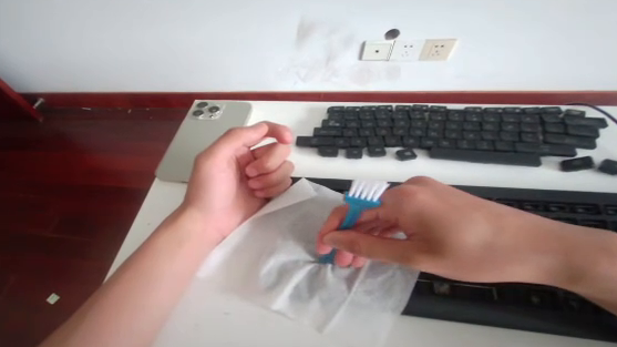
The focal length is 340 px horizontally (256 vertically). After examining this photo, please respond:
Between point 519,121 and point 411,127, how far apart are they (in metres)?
0.104

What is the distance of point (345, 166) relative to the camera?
0.367 meters

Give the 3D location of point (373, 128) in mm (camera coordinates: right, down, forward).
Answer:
(66, -63, 398)

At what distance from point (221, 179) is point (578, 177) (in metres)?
0.318

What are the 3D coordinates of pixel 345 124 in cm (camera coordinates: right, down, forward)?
(3.7, -7.0, 40.0)

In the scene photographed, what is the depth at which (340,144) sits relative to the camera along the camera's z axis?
381mm

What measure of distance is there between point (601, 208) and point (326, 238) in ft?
0.753

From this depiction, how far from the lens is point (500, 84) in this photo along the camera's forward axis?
51.44 inches

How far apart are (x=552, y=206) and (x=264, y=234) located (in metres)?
0.239

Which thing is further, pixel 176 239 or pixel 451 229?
pixel 176 239

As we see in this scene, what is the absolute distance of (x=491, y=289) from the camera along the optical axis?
28.2cm

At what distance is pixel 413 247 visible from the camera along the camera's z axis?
221 millimetres

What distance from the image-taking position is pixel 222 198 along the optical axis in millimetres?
268

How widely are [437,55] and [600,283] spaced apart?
1.169 meters

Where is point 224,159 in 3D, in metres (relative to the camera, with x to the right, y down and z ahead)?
(-0.066, -0.014, 0.259)

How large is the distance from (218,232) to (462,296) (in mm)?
197

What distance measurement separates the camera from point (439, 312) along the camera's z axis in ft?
0.884

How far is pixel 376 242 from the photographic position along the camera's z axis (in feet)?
0.756

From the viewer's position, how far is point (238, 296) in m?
0.270
